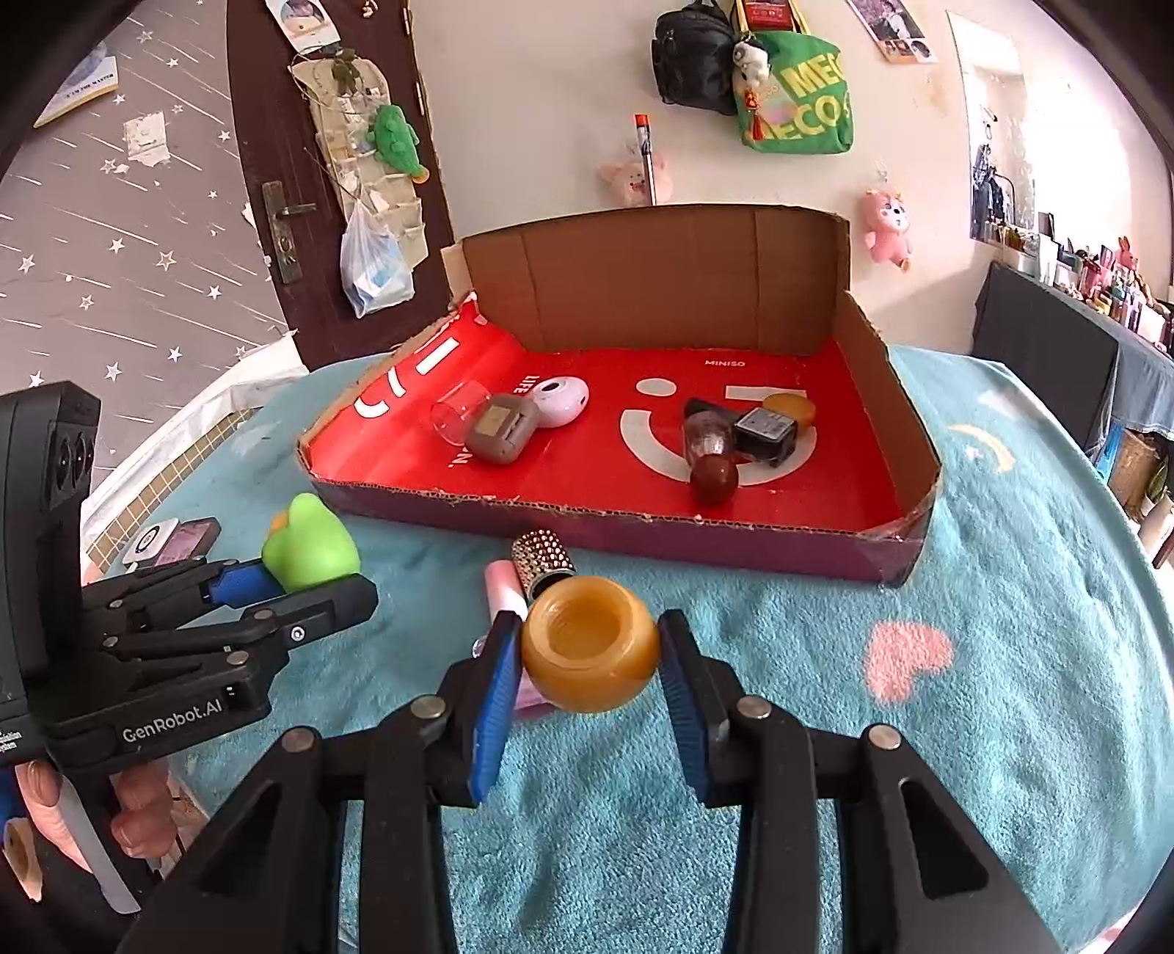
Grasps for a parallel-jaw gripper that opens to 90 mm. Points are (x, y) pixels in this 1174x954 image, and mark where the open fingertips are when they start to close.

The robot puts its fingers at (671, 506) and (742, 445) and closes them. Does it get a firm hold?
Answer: No

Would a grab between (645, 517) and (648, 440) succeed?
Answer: No

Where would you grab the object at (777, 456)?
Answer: [[663, 451], [801, 473]]

